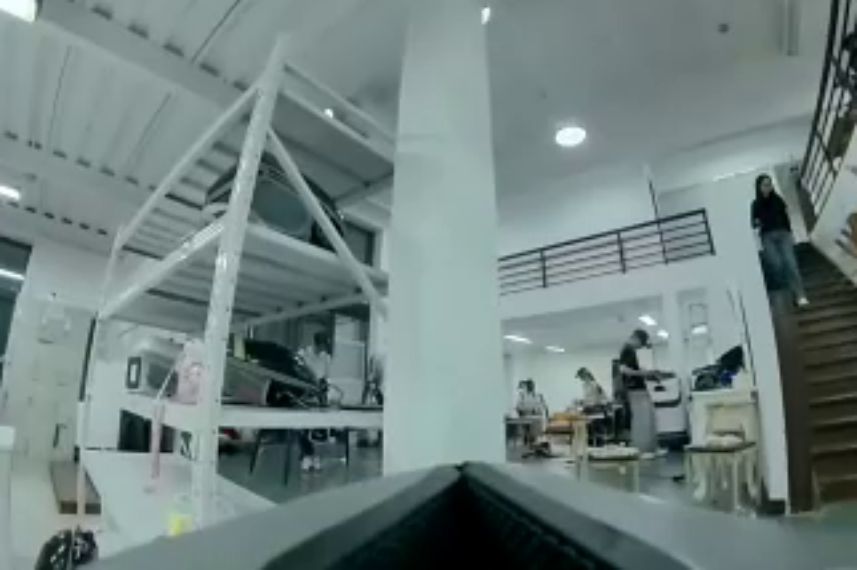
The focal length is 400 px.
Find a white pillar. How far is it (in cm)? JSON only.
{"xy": [445, 323], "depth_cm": 97.2}
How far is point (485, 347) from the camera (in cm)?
105.3
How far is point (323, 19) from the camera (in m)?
2.018
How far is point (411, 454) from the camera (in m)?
0.907
